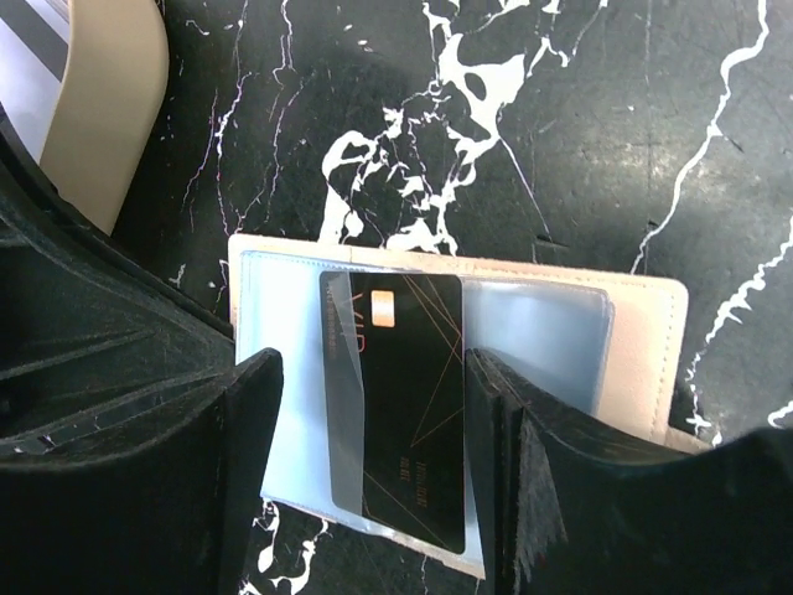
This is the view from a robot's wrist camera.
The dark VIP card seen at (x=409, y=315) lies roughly seventeen millimetres from the fingertips.
